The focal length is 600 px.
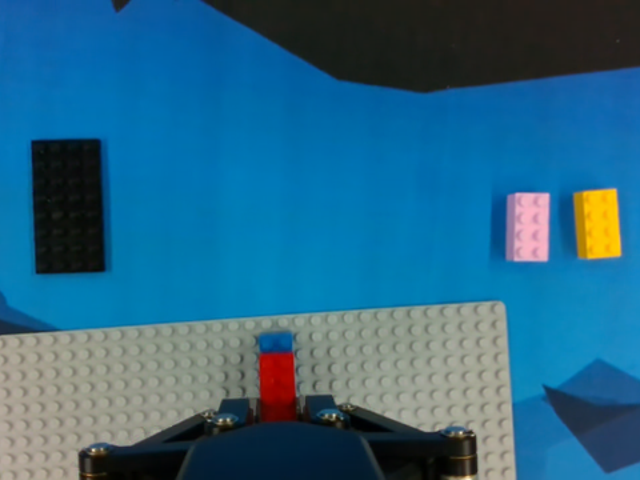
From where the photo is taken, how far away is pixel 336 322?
0.292 metres

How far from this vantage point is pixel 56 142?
28.3cm

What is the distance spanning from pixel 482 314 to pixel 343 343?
0.225 feet

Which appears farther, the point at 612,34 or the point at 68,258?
the point at 612,34

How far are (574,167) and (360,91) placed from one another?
110 mm

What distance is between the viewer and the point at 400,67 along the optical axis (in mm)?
298

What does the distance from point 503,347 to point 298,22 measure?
186 millimetres

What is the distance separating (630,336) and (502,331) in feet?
0.209

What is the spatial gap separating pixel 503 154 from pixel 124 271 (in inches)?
7.59

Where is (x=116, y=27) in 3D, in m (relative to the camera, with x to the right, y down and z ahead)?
(-0.098, -0.103, 0.288)

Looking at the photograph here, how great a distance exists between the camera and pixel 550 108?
302 mm

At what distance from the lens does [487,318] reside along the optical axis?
0.298m

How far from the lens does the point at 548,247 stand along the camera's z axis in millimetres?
302

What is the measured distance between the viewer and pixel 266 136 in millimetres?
293

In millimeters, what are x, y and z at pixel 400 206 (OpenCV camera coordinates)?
(39, -17, 297)

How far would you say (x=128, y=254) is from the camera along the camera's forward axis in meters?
0.287

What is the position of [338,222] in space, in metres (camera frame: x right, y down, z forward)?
(0.009, -0.009, 0.295)

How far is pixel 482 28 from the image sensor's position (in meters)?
0.300

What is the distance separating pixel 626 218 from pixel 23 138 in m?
0.295
